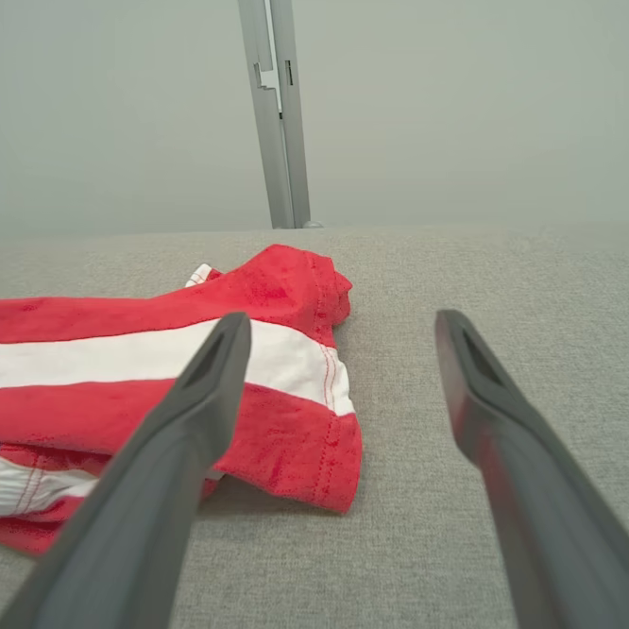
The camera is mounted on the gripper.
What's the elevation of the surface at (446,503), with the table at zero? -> 0.000 m
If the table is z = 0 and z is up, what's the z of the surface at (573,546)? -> 0.139 m
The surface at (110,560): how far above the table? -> 0.142 m
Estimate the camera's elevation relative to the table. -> 0.199 m
